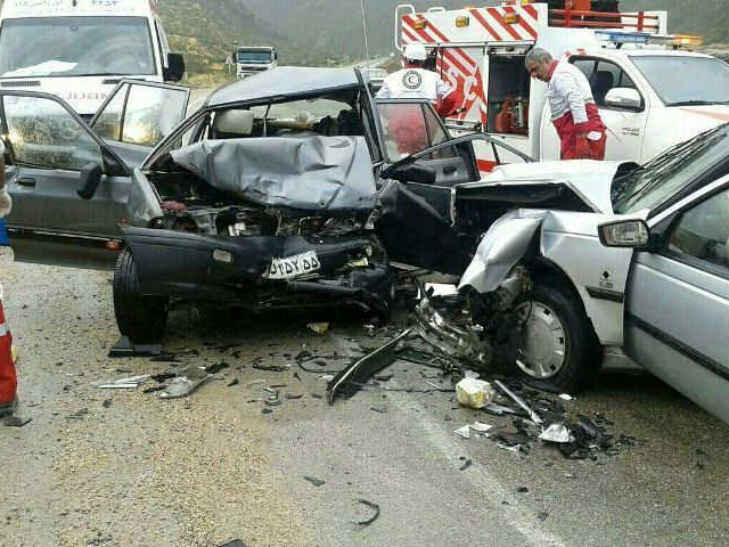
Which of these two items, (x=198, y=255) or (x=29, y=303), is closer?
(x=198, y=255)

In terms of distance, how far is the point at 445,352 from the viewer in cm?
473

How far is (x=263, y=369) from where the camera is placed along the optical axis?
15.8 feet

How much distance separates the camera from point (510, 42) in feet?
31.6

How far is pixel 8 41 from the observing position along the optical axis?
31.9 feet

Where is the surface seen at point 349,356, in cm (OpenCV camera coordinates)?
(-10, 52, 499)

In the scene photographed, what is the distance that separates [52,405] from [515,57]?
24.1ft

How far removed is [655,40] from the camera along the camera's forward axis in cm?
960

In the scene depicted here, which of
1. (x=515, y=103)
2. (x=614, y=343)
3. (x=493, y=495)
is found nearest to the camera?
(x=493, y=495)

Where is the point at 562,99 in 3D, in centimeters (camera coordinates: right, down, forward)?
(183, -161, 723)

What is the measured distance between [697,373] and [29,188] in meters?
4.77

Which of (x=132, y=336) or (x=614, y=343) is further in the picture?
(x=132, y=336)

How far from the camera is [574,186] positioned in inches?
172

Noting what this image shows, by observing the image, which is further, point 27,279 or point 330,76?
point 27,279

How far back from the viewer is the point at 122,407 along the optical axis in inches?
171

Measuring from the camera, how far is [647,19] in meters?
10.1

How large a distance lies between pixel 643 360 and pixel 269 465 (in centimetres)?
186

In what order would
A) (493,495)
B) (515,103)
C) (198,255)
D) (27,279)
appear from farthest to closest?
(515,103), (27,279), (198,255), (493,495)

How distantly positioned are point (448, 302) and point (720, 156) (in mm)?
1874

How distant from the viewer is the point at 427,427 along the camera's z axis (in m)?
3.97

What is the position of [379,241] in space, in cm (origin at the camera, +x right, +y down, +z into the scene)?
(11, -22, 545)

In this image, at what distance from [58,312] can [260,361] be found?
6.60 ft

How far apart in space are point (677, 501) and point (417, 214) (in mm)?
2678
